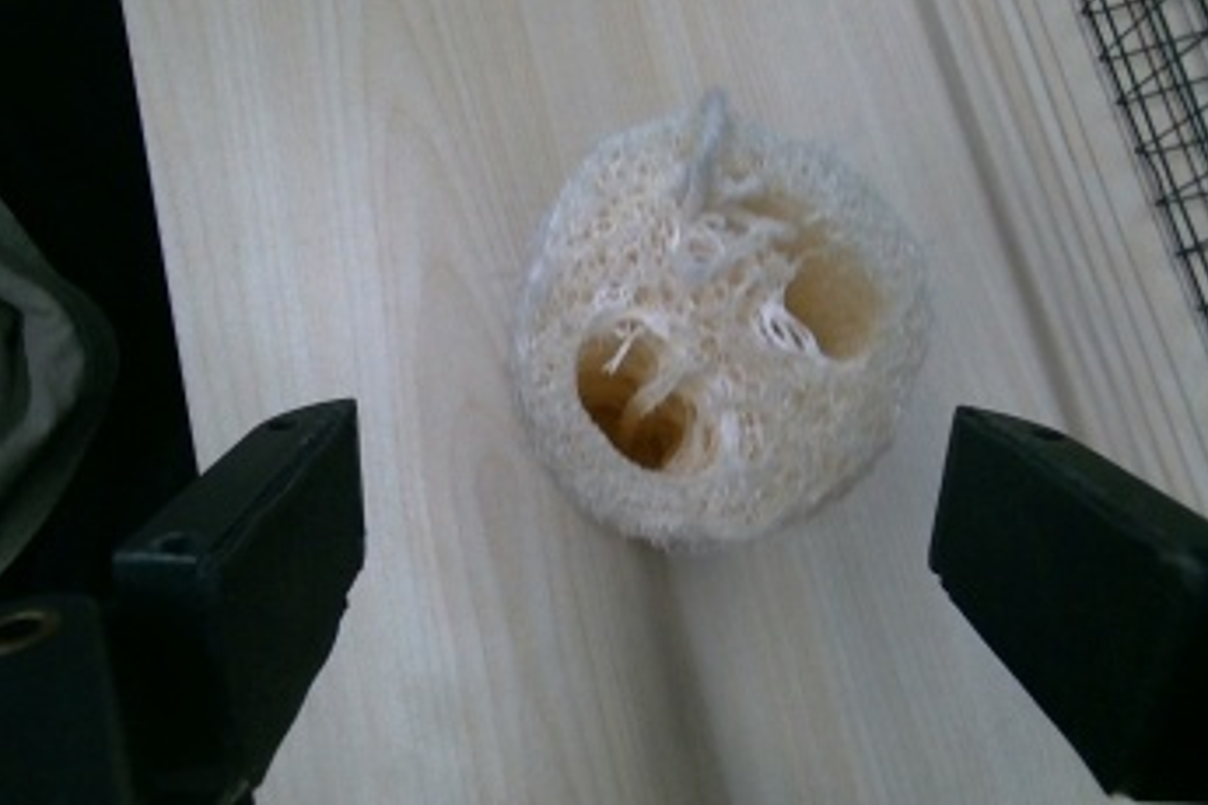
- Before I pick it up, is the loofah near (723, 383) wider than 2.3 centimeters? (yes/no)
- Yes.
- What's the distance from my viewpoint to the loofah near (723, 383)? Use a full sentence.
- The camera is separated from the loofah near (723, 383) by 10.8 centimeters.
